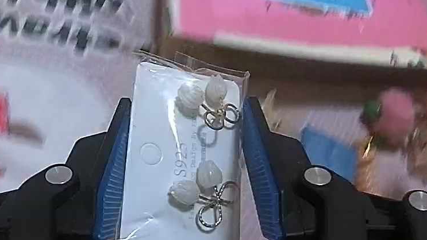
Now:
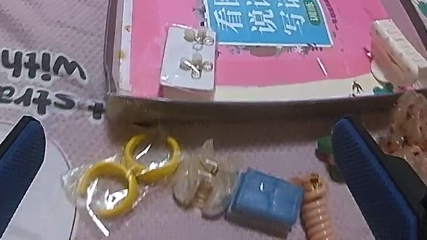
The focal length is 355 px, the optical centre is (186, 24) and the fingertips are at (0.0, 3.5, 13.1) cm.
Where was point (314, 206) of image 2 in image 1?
[364, 171]
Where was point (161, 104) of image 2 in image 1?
[216, 50]
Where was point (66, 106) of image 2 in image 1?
[111, 44]
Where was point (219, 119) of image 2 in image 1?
[270, 71]
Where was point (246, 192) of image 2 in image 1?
[308, 150]
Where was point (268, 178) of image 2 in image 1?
[326, 138]
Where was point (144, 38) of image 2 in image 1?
out of view
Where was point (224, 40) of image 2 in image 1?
out of view
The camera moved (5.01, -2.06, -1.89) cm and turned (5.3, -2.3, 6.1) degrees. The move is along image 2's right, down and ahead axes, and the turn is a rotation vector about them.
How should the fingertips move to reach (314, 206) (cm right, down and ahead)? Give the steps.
Same point in image 1: (364, 171)
Lens distortion: too large to triangulate
Depth by eye ≈ 20.1 cm
Right of the camera ≈ 8.5 cm
Down from the camera ≈ 12.1 cm
Offset = (right, down, depth) − fingertips = (8.5, 12.1, 20.1) − (0.0, 3.5, 13.1) = (8.5, 8.6, 7.0) cm
Between the fingers? no
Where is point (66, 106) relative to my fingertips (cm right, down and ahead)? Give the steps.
Same point in image 1: (111, 44)
Lens distortion: too large to triangulate
Depth by eye ≈ 24.3 cm
Right of the camera ≈ -8.7 cm
Down from the camera ≈ 6.0 cm
Offset = (right, down, depth) − fingertips = (-8.7, 6.0, 24.3) − (0.0, 3.5, 13.1) = (-8.7, 2.5, 11.2) cm
Between the fingers? no
